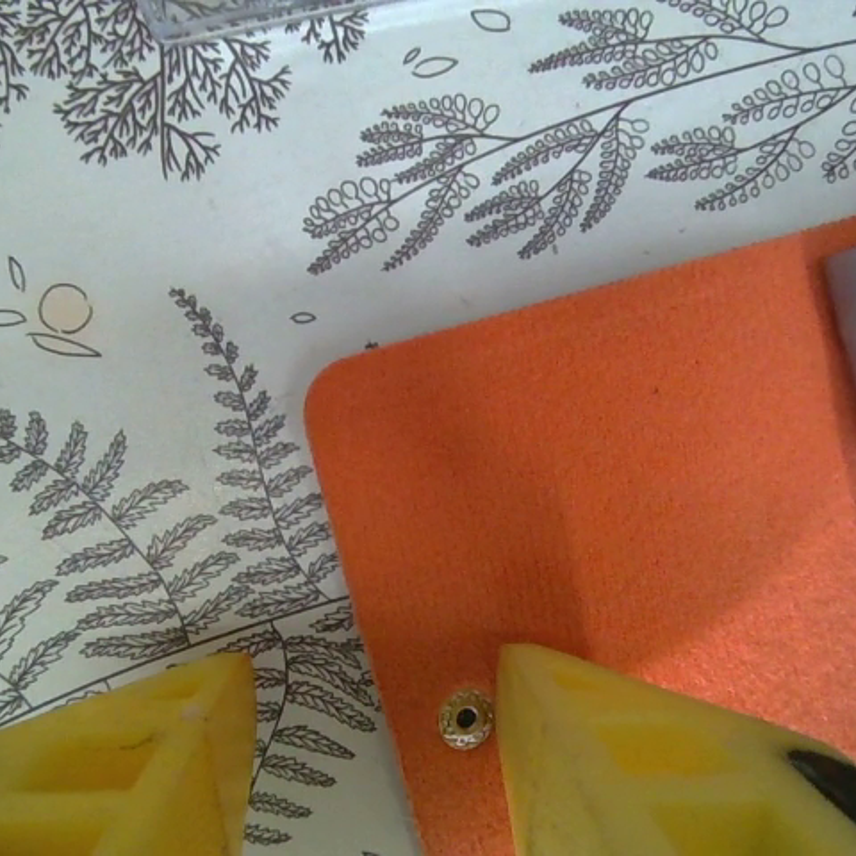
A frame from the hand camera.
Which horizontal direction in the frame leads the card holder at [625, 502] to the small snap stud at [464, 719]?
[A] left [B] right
A
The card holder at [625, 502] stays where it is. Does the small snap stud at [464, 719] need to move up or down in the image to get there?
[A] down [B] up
B
